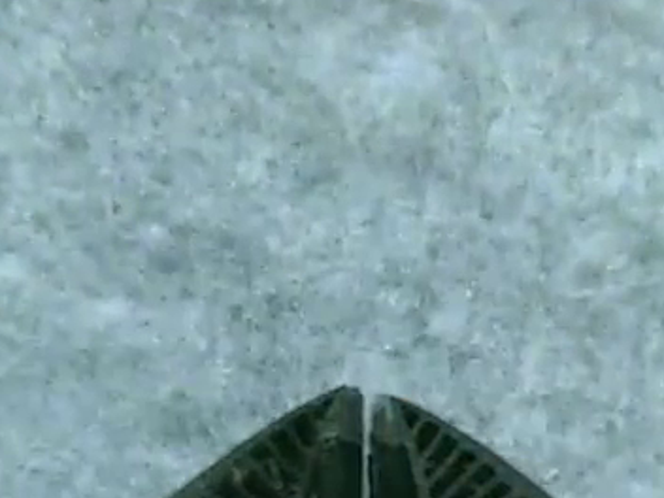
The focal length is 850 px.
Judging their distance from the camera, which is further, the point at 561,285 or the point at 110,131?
the point at 110,131

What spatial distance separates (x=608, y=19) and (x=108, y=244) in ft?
0.310

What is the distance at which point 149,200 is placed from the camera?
154mm

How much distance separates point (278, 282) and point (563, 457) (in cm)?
5.5

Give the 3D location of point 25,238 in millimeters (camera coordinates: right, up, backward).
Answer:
(-53, 2, -157)

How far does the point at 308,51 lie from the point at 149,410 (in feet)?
0.221

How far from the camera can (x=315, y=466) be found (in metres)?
0.110

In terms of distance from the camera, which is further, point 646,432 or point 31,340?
point 31,340

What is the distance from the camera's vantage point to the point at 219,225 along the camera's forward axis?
15.0 centimetres

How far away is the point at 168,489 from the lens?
145 mm

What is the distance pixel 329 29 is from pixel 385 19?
10 mm

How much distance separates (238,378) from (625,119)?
78 mm

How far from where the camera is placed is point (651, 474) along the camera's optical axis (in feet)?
0.423

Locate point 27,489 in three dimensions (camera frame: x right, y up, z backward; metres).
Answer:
(-0.051, -0.040, -0.150)

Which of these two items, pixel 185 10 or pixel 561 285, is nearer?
pixel 561 285

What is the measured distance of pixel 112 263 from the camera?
0.503 feet

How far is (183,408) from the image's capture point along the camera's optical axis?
0.147 meters

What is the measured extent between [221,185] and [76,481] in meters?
0.055

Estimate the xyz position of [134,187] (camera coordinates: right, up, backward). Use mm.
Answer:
(-34, 11, -155)

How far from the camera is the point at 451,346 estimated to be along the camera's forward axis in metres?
0.139

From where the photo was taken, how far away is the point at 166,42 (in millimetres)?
158
